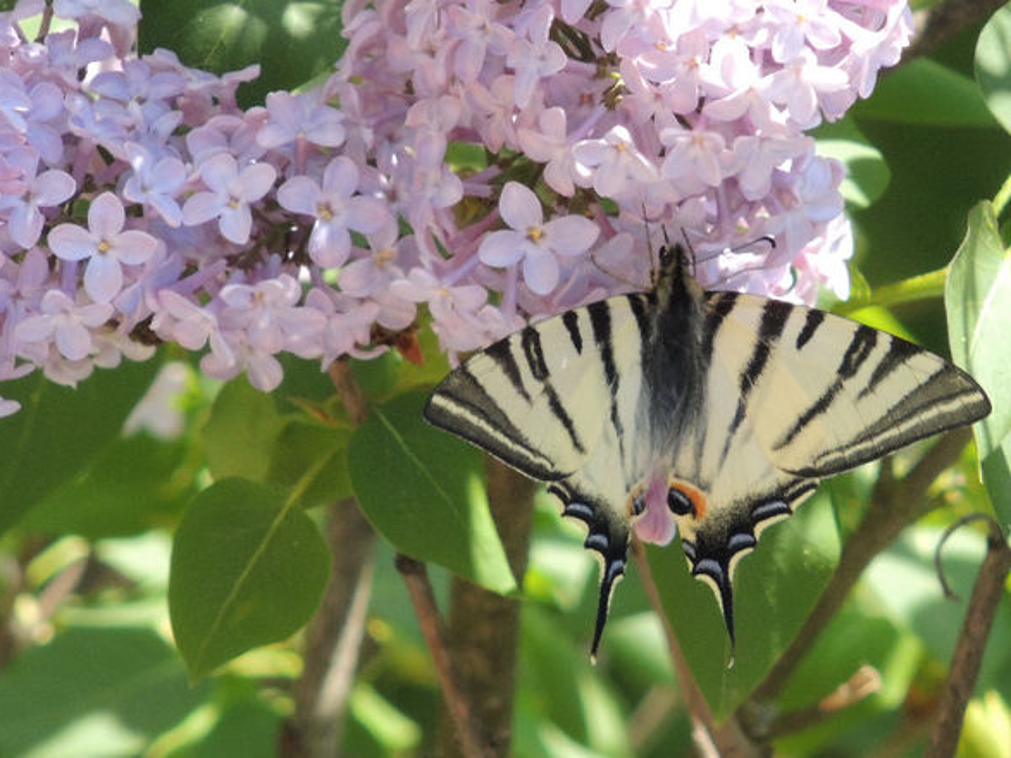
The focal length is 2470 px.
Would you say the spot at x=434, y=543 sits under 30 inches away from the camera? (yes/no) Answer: yes
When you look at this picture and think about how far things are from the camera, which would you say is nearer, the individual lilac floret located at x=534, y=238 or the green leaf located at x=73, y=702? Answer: the individual lilac floret
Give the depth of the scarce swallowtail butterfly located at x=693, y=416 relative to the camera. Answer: 12.9 inches
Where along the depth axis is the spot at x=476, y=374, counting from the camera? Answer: 12.0 inches
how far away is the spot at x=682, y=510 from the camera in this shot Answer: 12.6 inches
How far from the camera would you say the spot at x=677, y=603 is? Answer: 12.7 inches
